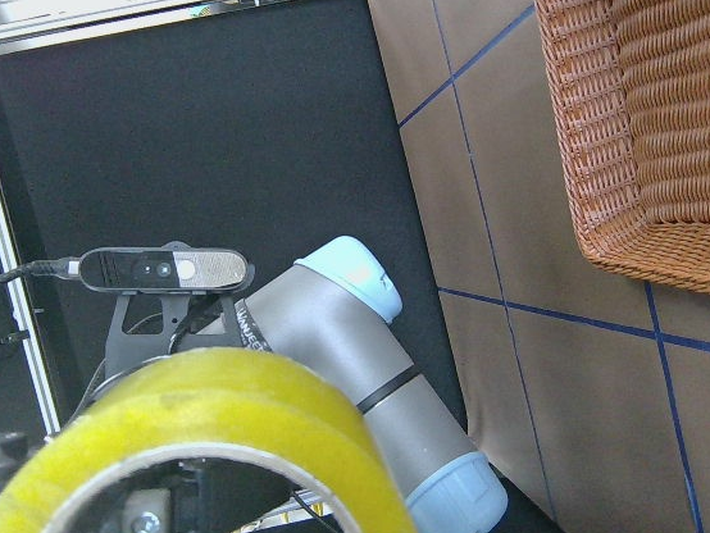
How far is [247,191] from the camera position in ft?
4.583

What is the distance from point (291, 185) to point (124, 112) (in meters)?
0.417

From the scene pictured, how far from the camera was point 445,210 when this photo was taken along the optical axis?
1232mm

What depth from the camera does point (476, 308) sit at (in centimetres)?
119.7

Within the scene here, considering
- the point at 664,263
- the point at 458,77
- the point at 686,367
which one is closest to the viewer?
the point at 664,263

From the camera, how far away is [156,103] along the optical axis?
1354mm

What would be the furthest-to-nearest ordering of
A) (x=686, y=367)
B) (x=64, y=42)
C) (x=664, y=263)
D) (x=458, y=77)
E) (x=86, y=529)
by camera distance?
(x=64, y=42) > (x=458, y=77) > (x=686, y=367) > (x=664, y=263) > (x=86, y=529)

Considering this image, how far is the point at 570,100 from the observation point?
1.952ft

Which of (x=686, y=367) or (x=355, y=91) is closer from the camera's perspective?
(x=686, y=367)

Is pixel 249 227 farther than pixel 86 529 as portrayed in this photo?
Yes

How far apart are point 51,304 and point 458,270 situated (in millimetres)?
904

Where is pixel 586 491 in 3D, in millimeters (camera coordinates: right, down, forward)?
(351, 341, 918)

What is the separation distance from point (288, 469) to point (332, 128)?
4.248ft

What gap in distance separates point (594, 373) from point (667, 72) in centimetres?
42.2

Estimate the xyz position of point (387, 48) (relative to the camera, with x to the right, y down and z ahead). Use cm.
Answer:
(7.4, -49.5, 133.3)

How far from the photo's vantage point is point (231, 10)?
1365 millimetres

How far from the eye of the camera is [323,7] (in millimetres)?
1396

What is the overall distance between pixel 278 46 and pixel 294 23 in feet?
0.218

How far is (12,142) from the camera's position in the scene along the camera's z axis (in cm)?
131.1

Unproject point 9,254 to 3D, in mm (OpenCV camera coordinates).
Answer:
(-757, -27, 1276)

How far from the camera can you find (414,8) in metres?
1.106

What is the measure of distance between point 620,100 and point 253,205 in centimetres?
95.7

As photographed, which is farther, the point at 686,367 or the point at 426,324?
the point at 426,324
